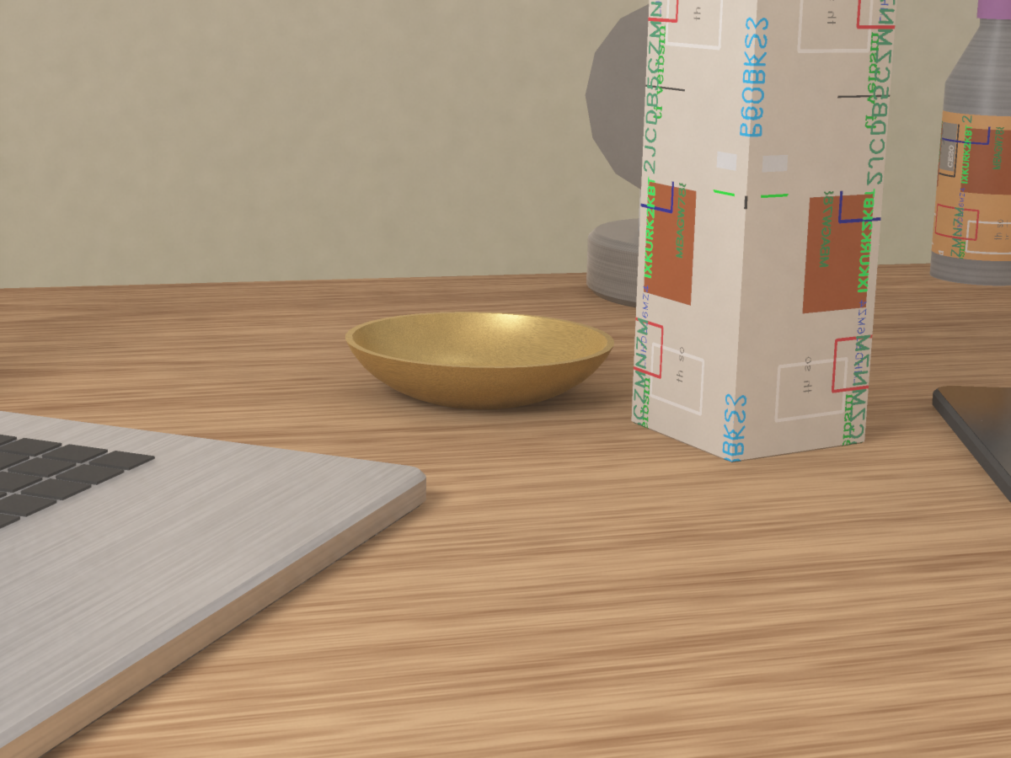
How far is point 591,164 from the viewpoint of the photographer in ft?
12.31

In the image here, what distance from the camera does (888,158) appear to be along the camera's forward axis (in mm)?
4150

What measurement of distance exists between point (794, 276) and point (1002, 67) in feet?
1.45

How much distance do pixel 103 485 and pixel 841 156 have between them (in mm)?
296

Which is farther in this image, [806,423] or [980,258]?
[980,258]

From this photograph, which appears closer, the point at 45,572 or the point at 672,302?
the point at 45,572

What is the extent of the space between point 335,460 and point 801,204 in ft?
0.65

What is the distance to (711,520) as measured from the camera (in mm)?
600

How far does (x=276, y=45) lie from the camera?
3.35 meters

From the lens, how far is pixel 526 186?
12.097ft

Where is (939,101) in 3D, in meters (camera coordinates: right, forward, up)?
(1.027, 4.190, 0.656)

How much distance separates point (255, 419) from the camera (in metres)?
0.72

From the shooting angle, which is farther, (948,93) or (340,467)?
(948,93)

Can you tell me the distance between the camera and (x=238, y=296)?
97.0cm

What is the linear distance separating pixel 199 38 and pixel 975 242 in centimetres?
243.7

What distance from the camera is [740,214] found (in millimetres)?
650

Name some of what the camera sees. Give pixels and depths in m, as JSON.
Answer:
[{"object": "bowl", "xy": [479, 349], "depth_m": 0.804}]

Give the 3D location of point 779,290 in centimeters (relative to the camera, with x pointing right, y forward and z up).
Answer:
(10.3, 66.3, 3.3)
